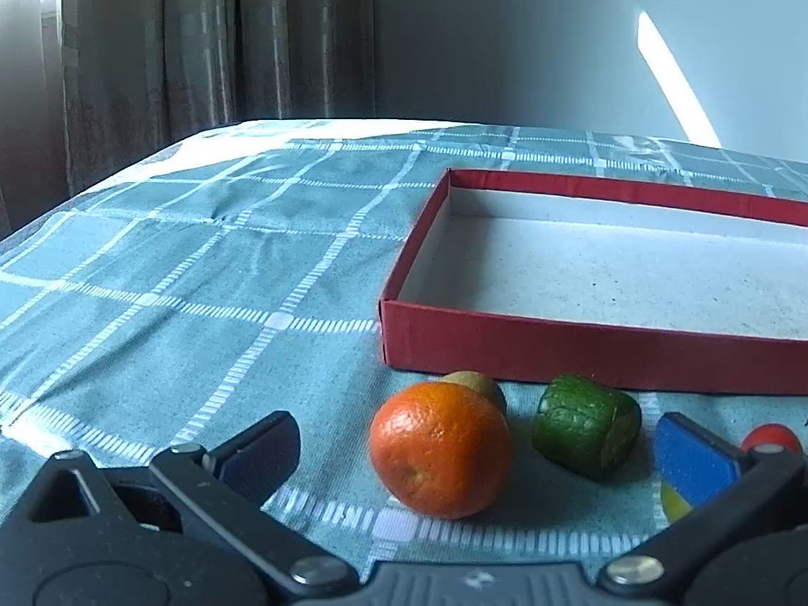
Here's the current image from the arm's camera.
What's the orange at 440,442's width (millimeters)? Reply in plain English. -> The span of the orange at 440,442 from edge to edge is 43 mm.
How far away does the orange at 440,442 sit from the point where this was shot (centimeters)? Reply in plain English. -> The orange at 440,442 has a depth from the camera of 14.7 cm.
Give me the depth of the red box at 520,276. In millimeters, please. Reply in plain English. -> The red box at 520,276 is at a depth of 303 mm.
